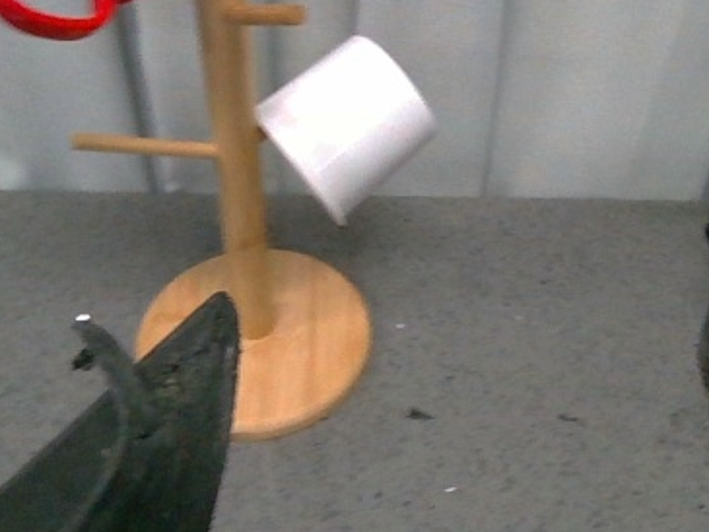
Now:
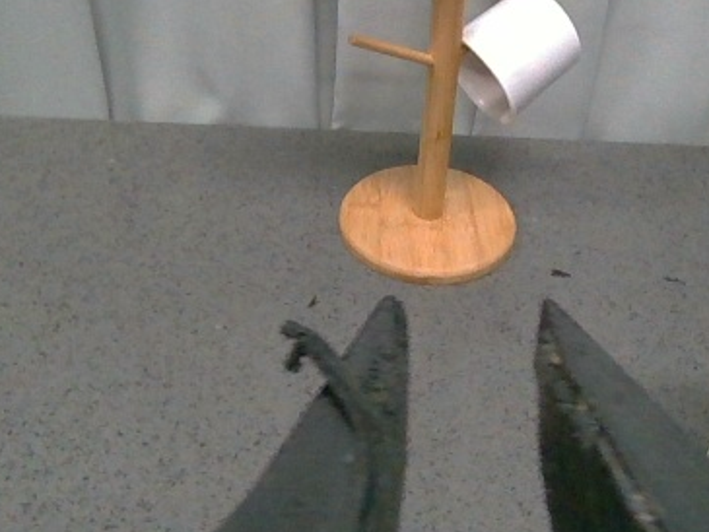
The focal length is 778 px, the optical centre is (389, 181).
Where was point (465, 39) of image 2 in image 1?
[260, 122]
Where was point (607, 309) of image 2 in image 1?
[473, 474]
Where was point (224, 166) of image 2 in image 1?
[12, 254]
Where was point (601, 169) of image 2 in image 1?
[500, 241]
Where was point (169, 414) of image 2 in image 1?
out of view
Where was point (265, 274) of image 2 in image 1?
[19, 432]
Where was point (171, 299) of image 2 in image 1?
out of view
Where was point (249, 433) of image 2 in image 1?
out of view
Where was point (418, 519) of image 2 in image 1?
out of view
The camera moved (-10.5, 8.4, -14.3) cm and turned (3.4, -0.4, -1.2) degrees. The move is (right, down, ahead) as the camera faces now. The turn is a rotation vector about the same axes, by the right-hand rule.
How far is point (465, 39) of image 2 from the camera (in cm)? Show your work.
Same point in image 1: (260, 122)
Lens distortion: small
With the camera's turn undone = (260, 122) rotated by (-3.4, 0.4, 1.2) degrees = (267, 166)
Shift in x = 267 - 465 = -198 px
Pixels from centre = 267 - 389 = -122 px
Depth = (focal length * move right - pixels from centre * move ahead) / shift = (778 * (-10.5) - (-122) * (-14.3)) / (-198) = (-8169 - 1744.6) / (-198) = -9913.6 / (-198) = 50.1 cm
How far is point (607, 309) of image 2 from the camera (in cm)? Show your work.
Same point in image 1: (473, 474)
Lens distortion: small
With the camera's turn undone = (473, 474) rotated by (-3.4, 0.4, 1.2) degrees = (474, 530)
Shift in y = 530 - 309 = 221 px
Pixels from centre = 530 - 181 = 349 px
Depth = (focal length * move down - pixels from centre * move ahead) / shift = (778 * 8.4 - 349 * (-14.3)) / 221 = (6535.2 - (-4990.7)) / 221 = 11525.9 / 221 = 52.2 cm
